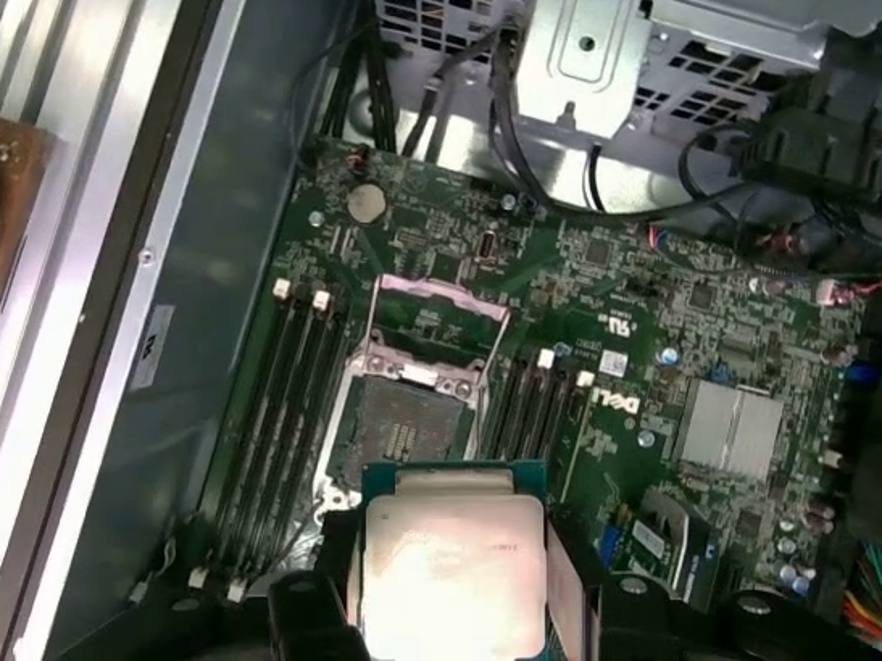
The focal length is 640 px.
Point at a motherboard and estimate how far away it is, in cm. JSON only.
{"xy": [444, 318], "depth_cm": 33.2}
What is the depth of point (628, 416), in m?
0.33
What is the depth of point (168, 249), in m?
0.19
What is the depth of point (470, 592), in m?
0.15
